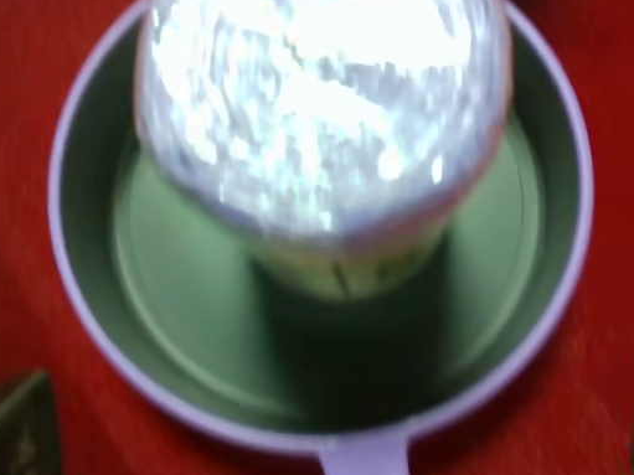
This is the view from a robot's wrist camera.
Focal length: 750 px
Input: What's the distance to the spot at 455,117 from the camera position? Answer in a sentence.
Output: The image puts the spot at 455,117 at a depth of 12.0 cm.
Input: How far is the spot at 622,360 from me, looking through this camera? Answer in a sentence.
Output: The camera sees the spot at 622,360 at a depth of 22.7 cm.
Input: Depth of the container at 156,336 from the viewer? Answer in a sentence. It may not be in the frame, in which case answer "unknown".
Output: The distance from the camera to the container at 156,336 is 23.4 cm.
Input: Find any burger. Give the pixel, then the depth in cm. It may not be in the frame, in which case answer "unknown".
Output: unknown
